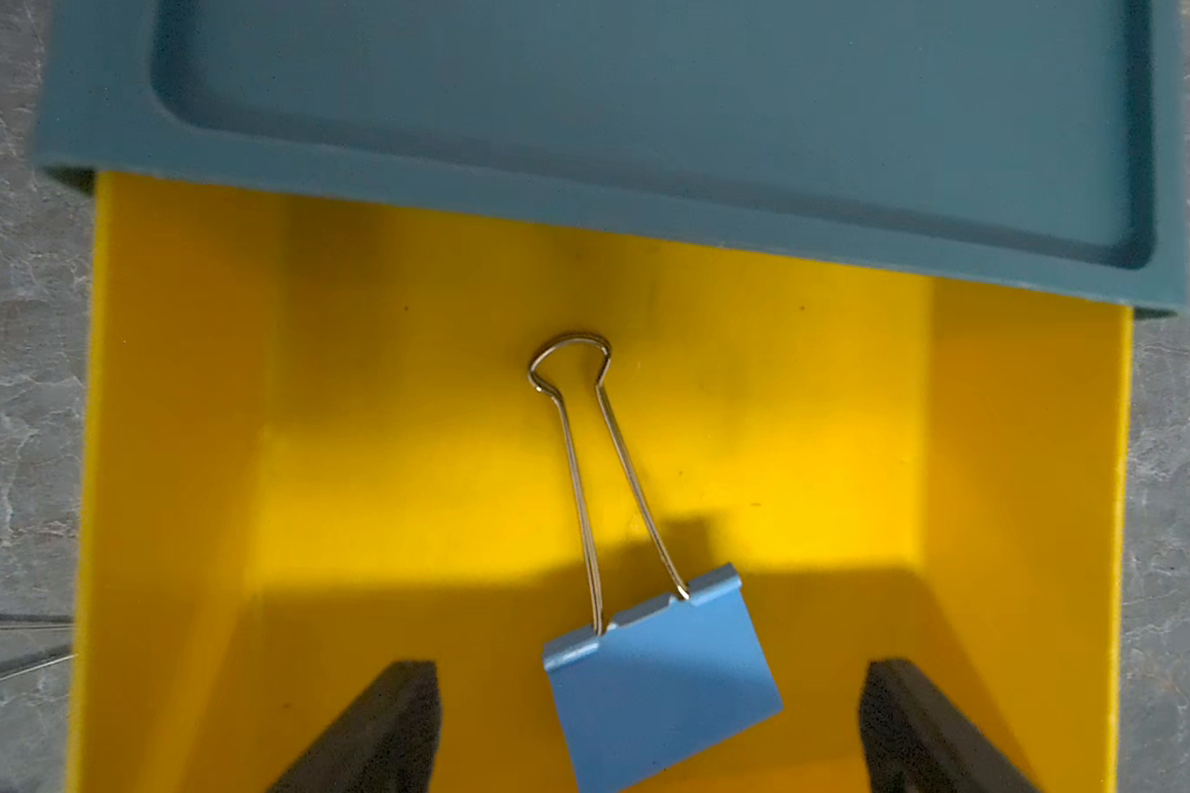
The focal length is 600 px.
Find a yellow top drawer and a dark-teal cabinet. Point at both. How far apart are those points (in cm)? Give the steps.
Yellow top drawer: pixel (169, 475), depth ~ 9.8 cm
Dark-teal cabinet: pixel (657, 15), depth ~ 9.2 cm
Offset across the image ~ 10.5 cm
Depth offset = 9.8 - 9.2 = 0.6 cm
Total distance = sqrt(offset across the image**2 + depth offset**2) = sqrt(10.5**2 + 0.6**2) = 10.5 cm
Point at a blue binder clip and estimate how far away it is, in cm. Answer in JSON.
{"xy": [666, 705], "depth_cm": 13.9}
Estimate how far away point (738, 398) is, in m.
0.156
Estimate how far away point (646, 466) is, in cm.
15.0
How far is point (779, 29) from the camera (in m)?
0.097
